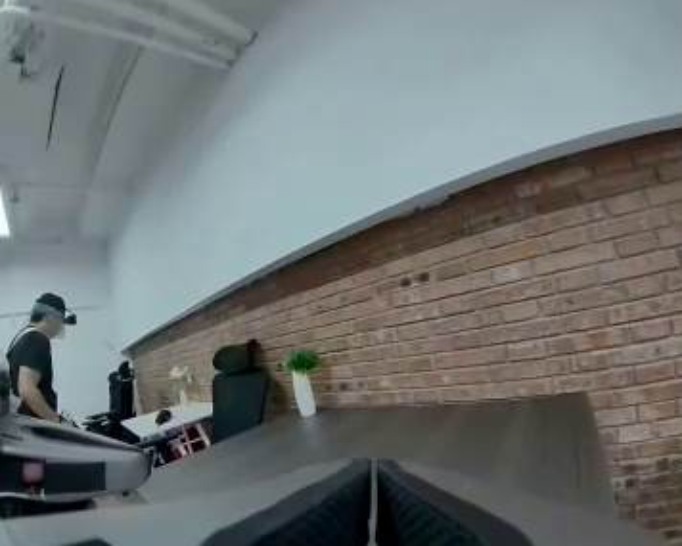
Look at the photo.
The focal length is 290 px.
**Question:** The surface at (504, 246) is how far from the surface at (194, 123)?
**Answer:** approx. 214.2 cm

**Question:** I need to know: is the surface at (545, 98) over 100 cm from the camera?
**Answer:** no

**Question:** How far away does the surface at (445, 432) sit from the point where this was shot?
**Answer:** approx. 66.6 cm

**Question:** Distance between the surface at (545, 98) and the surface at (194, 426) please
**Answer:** approx. 231.4 cm

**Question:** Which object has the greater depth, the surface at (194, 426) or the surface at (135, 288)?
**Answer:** the surface at (135, 288)

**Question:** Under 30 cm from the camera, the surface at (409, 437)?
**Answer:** no

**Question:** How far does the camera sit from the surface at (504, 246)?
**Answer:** approx. 80.2 cm

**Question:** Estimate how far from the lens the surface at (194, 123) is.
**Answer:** approx. 192.1 cm

